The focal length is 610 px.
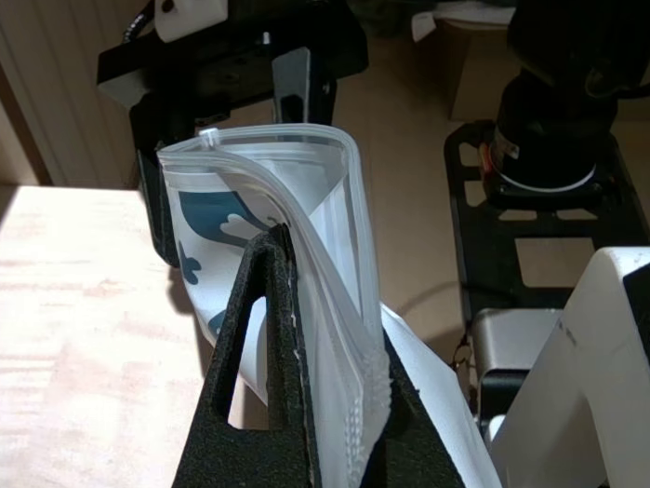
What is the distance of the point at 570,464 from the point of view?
32.2 centimetres

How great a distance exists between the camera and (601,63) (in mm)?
467

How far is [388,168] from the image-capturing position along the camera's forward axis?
1.541 m

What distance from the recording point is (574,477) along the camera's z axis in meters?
0.336

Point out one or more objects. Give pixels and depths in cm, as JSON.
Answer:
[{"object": "table", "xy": [34, 361], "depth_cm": 34.4}]

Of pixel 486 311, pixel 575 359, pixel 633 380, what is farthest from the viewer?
pixel 486 311

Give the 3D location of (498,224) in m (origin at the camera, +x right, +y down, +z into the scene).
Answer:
(0.149, -0.016, 0.555)

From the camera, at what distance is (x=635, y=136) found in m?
1.650

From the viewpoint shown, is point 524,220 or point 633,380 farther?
point 524,220

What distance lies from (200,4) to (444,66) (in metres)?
1.542

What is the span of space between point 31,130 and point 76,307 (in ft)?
0.429

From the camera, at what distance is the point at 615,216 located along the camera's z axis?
0.557 meters

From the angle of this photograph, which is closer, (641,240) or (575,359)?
(575,359)

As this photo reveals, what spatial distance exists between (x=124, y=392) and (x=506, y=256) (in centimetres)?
33.7

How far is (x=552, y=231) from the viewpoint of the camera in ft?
1.802

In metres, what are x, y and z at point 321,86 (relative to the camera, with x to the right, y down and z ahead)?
(-0.002, -0.063, 0.249)

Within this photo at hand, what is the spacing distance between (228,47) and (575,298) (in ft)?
0.592

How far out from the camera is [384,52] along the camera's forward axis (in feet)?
6.030
